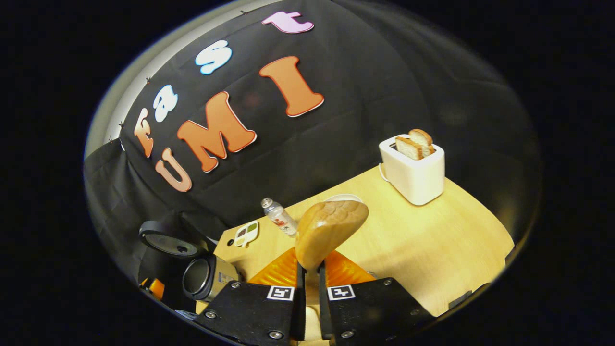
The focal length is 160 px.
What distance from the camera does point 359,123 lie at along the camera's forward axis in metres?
0.556

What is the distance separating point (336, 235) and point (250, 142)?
59.1 centimetres

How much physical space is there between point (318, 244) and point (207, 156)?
2.319 ft

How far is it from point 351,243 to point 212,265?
16.15 inches

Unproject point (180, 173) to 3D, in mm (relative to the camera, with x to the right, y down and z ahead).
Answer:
(-679, -12, 612)

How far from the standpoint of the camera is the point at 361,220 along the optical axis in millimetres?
79

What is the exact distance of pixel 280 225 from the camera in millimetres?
464

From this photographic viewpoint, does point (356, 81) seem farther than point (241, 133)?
No

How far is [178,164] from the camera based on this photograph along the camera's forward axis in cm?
58.5

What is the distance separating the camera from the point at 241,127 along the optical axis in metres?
0.545

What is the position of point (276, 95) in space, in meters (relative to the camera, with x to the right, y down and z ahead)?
(-0.117, -0.338, 0.496)

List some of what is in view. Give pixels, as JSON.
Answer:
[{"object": "table", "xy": [433, 250]}]

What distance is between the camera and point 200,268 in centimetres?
30.2

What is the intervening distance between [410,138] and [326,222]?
1.414 feet

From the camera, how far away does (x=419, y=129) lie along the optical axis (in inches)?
21.71

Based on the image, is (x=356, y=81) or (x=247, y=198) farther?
(x=247, y=198)

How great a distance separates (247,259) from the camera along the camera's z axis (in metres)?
0.489
